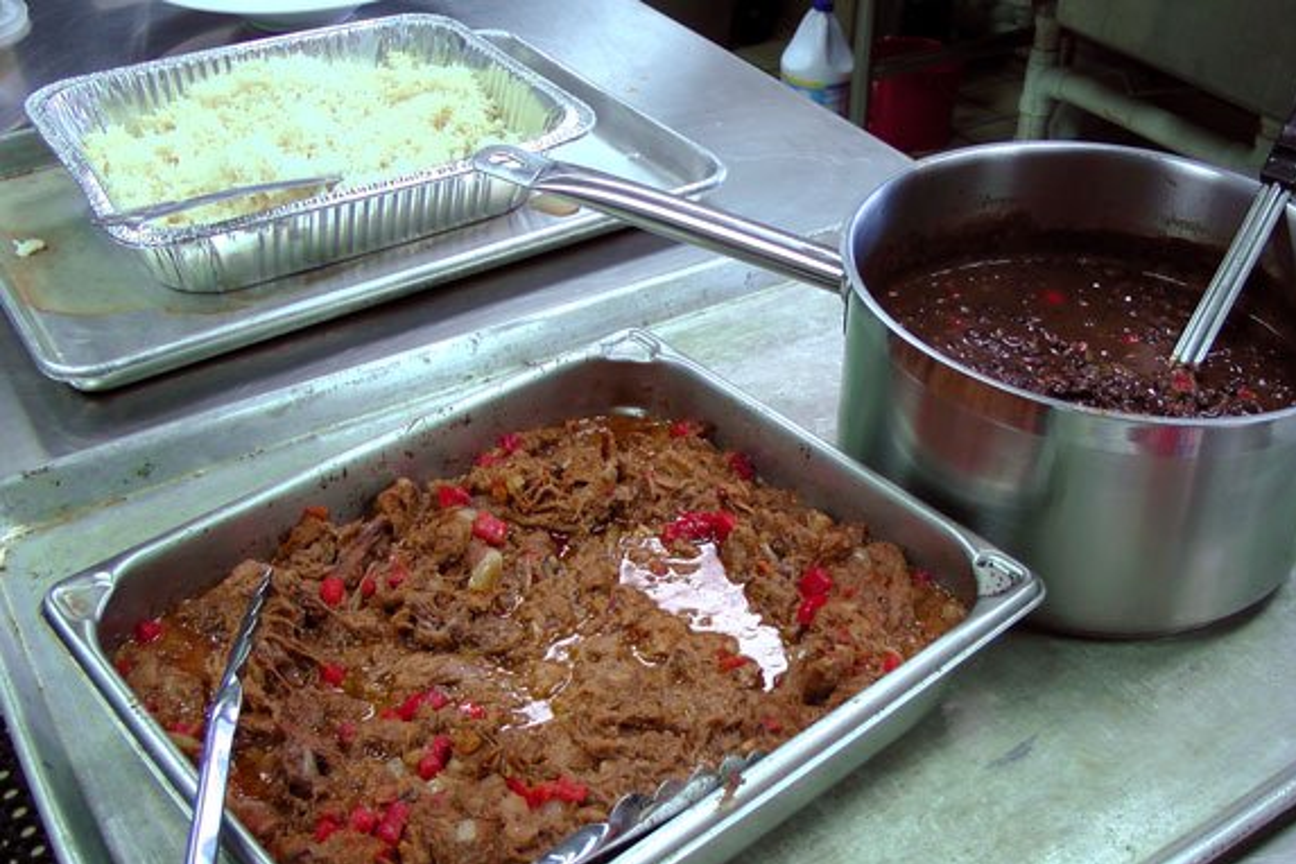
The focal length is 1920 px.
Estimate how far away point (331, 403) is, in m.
0.908
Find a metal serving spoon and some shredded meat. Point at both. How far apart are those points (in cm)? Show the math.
Metal serving spoon: pixel (209, 197), depth ~ 96.1 cm
Shredded meat: pixel (530, 654), depth ~ 77.7 cm
Offset in the image plane ~ 27.8 cm
Depth offset = 96.1 - 77.7 = 18.4 cm
Total distance = sqrt(offset in the image plane**2 + depth offset**2) = sqrt(27.8**2 + 18.4**2) = 33.3 cm
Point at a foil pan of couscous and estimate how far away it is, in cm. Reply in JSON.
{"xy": [301, 132], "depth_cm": 105.6}
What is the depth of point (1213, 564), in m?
0.772
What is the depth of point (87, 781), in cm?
74.8
